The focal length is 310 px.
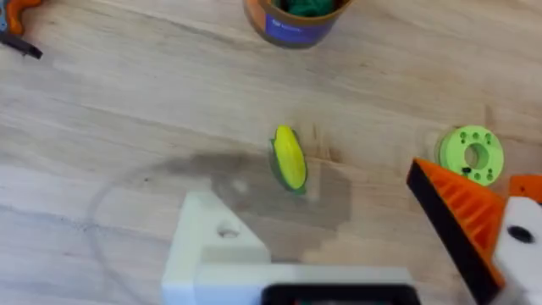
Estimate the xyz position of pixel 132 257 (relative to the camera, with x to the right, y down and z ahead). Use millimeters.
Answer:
(-170, 127, 385)

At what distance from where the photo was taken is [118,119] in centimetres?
39.9

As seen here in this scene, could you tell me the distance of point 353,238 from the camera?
1.388 ft

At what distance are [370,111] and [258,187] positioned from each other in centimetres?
19.4

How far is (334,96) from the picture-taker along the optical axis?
0.44 metres

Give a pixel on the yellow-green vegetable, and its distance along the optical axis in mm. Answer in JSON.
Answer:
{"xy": [289, 158], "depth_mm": 391}

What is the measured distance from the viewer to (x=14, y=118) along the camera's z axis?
0.38 m

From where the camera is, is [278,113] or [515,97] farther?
[515,97]

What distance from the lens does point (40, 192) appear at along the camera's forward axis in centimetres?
37.9

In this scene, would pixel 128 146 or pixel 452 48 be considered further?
pixel 452 48

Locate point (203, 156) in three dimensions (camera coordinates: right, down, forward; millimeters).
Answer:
(-86, 1, 408)

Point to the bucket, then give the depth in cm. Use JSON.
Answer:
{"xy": [291, 17], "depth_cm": 33.8}

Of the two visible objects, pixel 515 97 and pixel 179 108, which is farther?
pixel 515 97

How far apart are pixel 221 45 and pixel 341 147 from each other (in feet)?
0.72

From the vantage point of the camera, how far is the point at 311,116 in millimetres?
432

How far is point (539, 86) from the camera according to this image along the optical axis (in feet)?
1.58

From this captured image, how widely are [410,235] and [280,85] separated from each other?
0.912ft

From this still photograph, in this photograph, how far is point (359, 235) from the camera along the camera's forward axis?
0.42 m

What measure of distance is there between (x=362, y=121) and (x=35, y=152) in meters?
0.43

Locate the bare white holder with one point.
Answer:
(212, 246)
